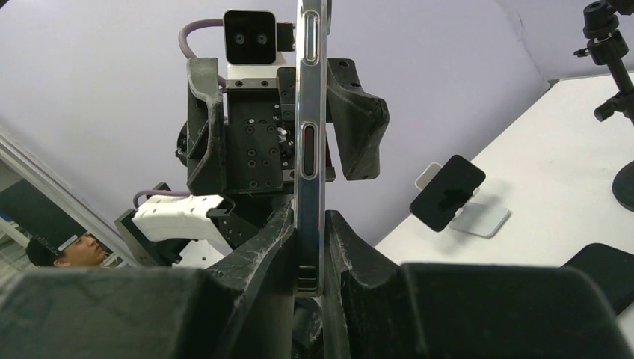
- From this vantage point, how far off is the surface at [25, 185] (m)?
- The surface at [25, 185] sits 0.876m from the camera.
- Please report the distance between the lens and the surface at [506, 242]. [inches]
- Looking through the camera, the surface at [506, 242] is about 20.0in away.
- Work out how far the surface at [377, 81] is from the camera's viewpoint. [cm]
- The camera is separated from the surface at [377, 81] by 76.2cm.
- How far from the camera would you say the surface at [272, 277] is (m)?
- The surface at [272, 277] is at a depth of 0.073m.
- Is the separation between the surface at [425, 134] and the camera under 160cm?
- yes
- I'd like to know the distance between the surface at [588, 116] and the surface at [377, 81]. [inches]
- The segment joining the surface at [588, 116] and the surface at [377, 81] has a length of 16.3in.
